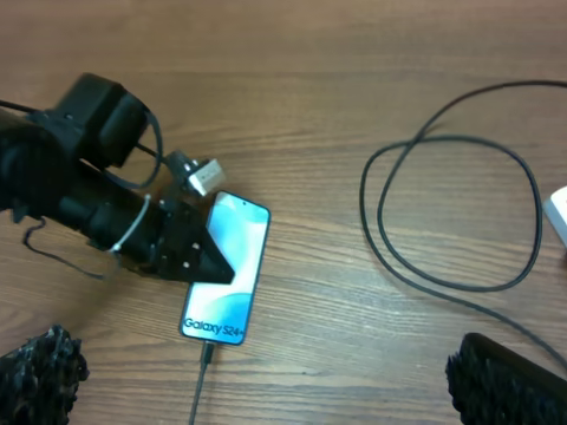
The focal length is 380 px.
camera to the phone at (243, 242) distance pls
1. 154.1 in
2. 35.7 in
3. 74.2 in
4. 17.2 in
4

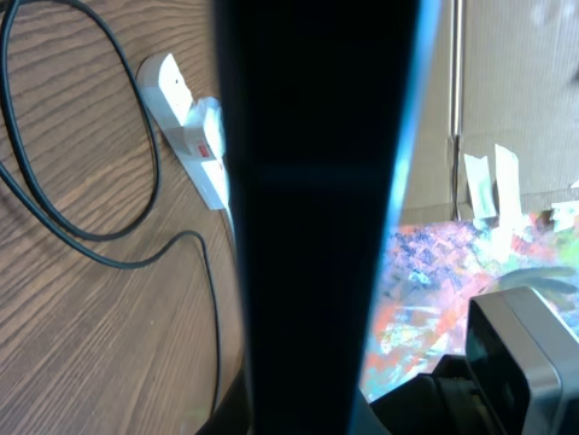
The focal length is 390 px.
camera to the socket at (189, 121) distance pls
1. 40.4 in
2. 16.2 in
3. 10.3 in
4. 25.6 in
2

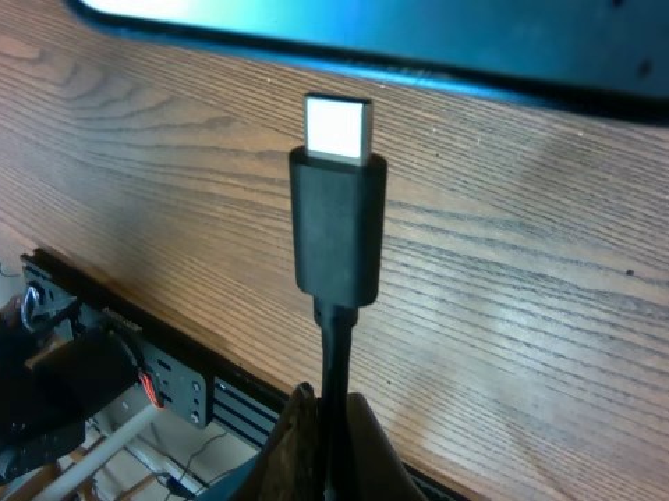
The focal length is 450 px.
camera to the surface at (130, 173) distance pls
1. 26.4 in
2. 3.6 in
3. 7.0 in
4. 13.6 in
4

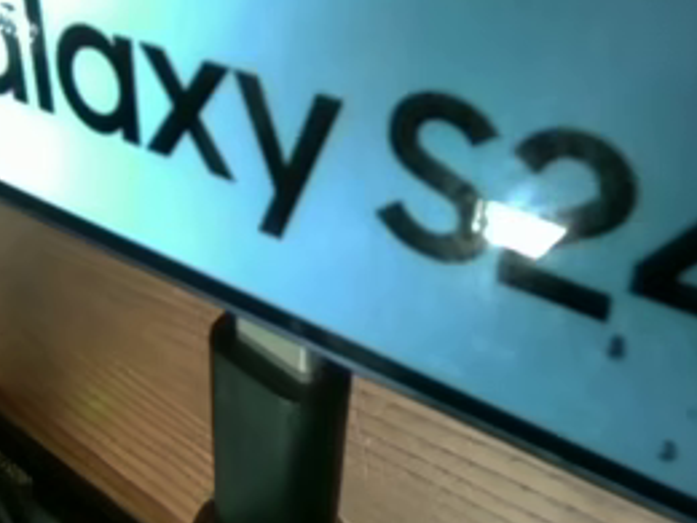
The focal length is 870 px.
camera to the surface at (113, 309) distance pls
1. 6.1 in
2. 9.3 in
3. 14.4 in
3

